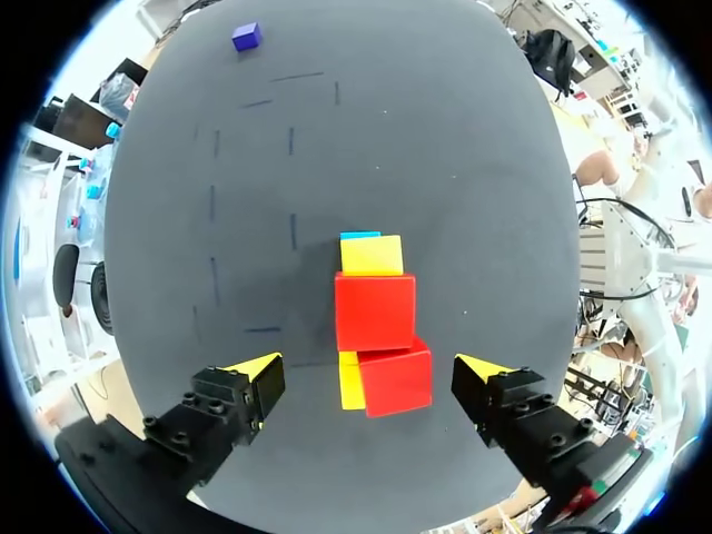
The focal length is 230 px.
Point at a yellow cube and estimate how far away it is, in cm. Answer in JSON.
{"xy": [367, 256], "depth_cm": 11.7}
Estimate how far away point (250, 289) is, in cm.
19.5
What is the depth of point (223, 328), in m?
0.193
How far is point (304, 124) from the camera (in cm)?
19.2
